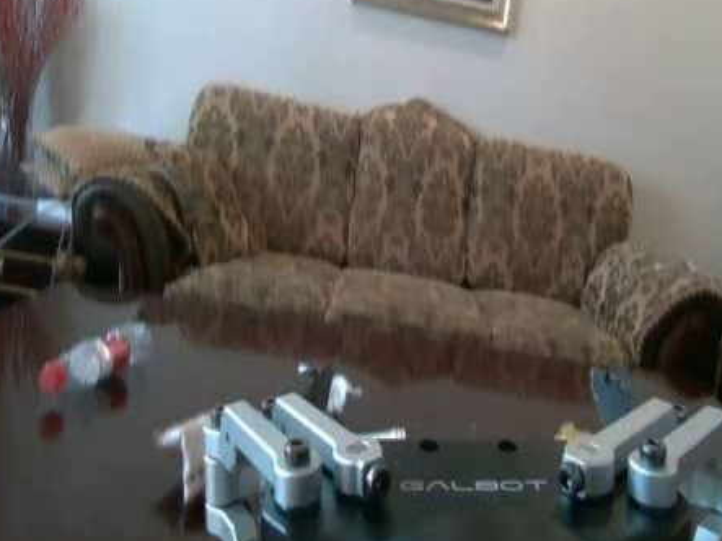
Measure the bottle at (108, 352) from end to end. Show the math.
Actual span ≈ 20.1 cm
Edges: (39, 388), (149, 331)
Span in pixels = √((149 - 39)² + (388 - 331)²) = 124 px
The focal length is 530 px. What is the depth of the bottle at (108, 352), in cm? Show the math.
Depth = focal length · actual span / span in pixels = 530 · 20.1 / 124 = 85.9 cm
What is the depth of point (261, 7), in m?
2.717
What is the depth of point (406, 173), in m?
2.500
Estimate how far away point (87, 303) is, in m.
1.269
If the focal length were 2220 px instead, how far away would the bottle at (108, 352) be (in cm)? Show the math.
Depth = focal length · actual span / span in pixels = 2220 · 20.1 / 124 = 359.9 cm
